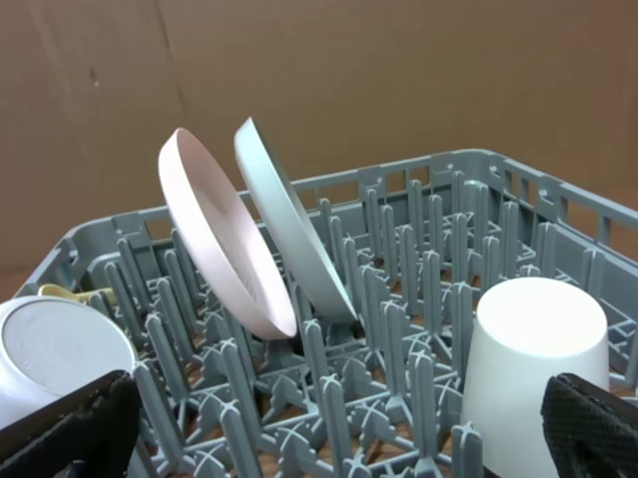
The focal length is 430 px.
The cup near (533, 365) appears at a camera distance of 7in.
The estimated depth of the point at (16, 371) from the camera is 9in.
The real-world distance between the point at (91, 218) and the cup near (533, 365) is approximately 24in.
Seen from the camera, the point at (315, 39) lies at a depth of 21in.
